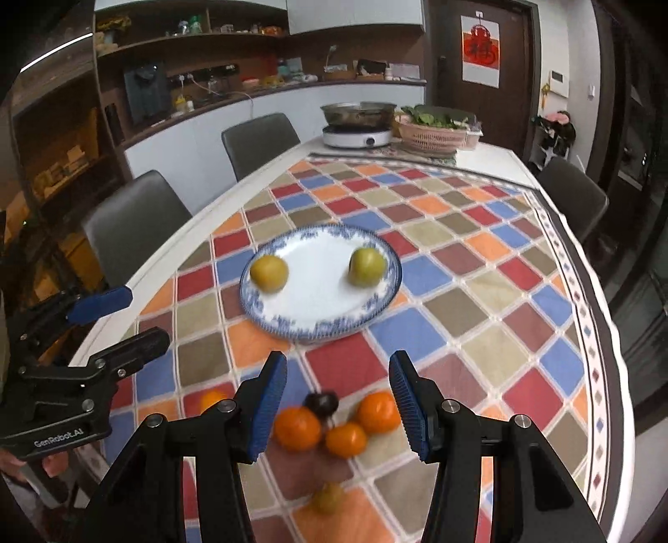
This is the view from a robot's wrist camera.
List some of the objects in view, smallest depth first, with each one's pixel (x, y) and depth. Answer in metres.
yellow fruit: [327, 500], 0.150 m
orange fruit: [349, 440], 0.183 m
orange fruit: [297, 429], 0.184 m
orange fruit: [378, 412], 0.193 m
dark purple fruit: [324, 404], 0.209 m
orange fruit: [212, 396], 0.212 m
green fruit: [367, 266], 0.305 m
yellow fruit: [269, 273], 0.312 m
blue and white plate: [317, 301], 0.319 m
pink woven basket: [439, 141], 0.629 m
dark gray chair: [128, 227], 0.640 m
metal pot: [376, 115], 0.669 m
white induction cooker: [349, 137], 0.722 m
green leafy vegetable: [434, 120], 0.723 m
dark gray chair: [249, 145], 0.837 m

